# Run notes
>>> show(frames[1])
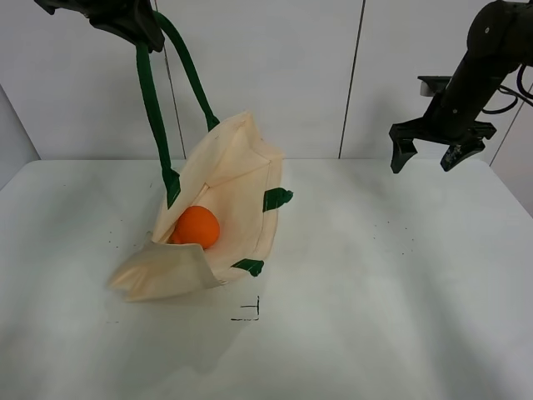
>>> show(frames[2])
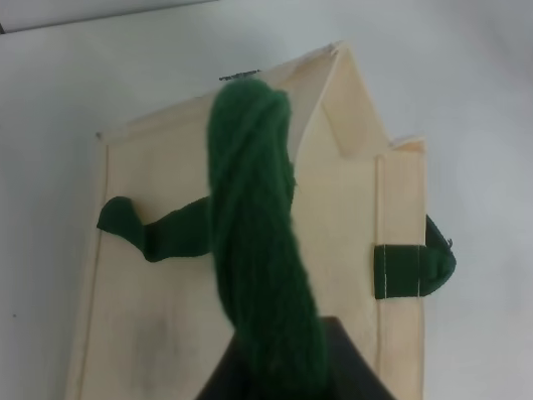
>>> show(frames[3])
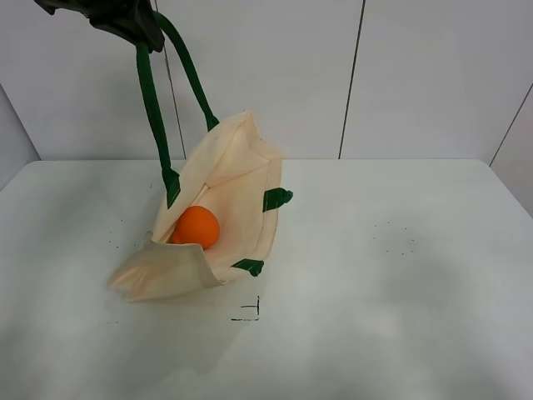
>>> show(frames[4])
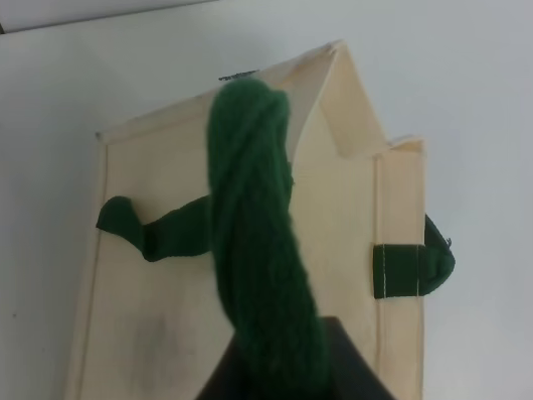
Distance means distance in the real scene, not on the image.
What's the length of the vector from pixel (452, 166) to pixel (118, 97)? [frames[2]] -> approx 29.5cm
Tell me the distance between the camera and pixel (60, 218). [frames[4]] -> Looks like 48.0cm.
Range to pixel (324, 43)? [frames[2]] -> 55.1cm.
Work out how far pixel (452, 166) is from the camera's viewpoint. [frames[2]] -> 54.4cm or so.
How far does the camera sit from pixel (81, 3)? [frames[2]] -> About 49.9cm.
